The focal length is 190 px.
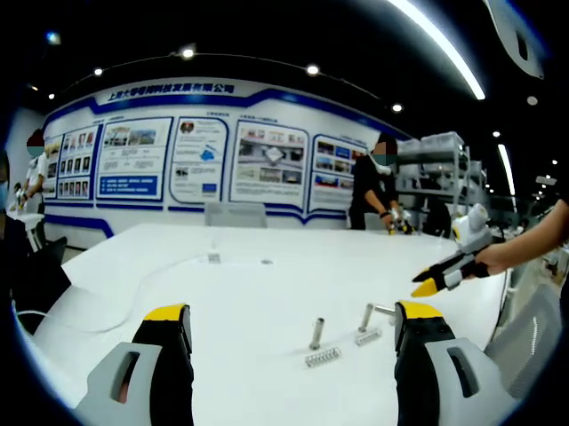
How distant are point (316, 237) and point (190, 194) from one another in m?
1.669

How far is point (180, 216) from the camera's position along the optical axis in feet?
6.519

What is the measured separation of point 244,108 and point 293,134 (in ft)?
2.364

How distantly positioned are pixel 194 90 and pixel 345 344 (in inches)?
106.76

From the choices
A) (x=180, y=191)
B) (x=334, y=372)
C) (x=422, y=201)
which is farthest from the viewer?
(x=422, y=201)

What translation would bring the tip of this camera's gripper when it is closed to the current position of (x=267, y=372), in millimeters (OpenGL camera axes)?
(-33, -143, -66)

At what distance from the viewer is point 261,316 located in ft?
1.019

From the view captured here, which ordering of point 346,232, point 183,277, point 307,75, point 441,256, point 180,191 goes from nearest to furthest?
point 183,277 < point 441,256 < point 346,232 < point 180,191 < point 307,75

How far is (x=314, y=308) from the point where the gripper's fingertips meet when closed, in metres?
0.273

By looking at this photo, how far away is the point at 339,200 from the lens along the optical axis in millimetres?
2617

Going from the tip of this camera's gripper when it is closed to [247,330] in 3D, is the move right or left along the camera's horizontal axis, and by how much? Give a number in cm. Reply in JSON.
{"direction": "left", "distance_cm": 7.4}

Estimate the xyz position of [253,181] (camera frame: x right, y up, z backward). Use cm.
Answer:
(-43.8, 43.2, -221.4)

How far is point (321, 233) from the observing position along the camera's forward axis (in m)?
1.161

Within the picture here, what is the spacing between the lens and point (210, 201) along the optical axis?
6.831 feet

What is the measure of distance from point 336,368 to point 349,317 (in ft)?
0.458

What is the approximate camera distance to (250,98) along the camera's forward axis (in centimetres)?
203.1

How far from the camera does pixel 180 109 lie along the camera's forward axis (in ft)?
5.788

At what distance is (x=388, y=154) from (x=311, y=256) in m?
1.266

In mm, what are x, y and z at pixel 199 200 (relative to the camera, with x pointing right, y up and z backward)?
(-1067, 203, -2036)

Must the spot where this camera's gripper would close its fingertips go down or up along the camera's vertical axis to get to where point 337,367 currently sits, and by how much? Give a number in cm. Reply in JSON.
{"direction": "down", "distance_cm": 14.9}

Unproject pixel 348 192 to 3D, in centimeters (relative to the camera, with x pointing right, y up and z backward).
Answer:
(84.1, 36.7, -264.2)

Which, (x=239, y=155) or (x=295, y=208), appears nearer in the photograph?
(x=239, y=155)

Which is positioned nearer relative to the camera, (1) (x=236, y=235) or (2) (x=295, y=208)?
(1) (x=236, y=235)

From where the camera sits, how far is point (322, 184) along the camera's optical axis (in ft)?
8.196

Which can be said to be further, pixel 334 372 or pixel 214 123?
pixel 214 123

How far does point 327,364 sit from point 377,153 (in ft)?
5.409

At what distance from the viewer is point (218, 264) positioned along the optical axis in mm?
522
